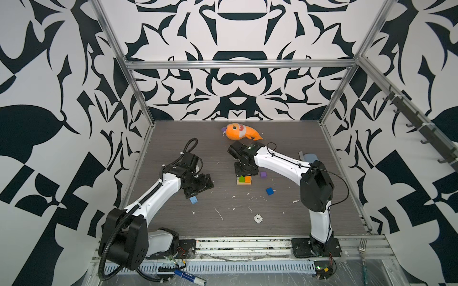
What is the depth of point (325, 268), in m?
0.718
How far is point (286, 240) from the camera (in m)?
0.786
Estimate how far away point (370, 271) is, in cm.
70.3
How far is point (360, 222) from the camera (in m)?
0.827
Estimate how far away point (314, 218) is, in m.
0.594
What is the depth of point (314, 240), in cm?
66.3
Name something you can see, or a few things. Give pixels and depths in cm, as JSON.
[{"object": "natural wood plank block", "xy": [238, 183], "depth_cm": 93.5}, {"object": "orange plush fish toy", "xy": [236, 133], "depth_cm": 106.5}, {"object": "blue wood cube", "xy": [270, 191], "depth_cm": 92.0}, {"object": "white gear shaped piece", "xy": [258, 218], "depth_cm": 83.1}, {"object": "small green circuit board", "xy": [323, 270], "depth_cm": 71.1}, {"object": "silver fork green handle", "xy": [362, 248], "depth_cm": 74.9}]
